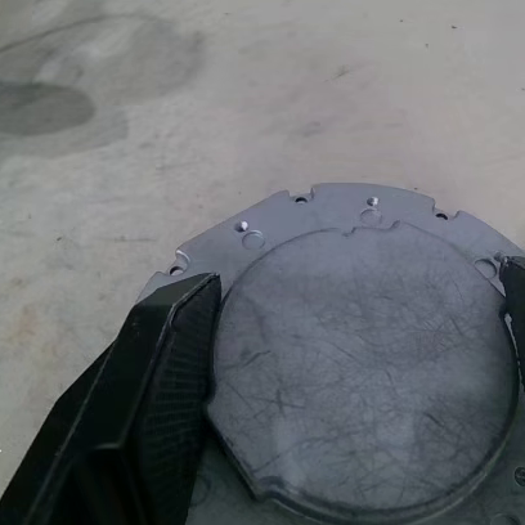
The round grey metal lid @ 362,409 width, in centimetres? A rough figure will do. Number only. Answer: 5
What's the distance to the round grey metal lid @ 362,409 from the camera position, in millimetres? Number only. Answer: 86
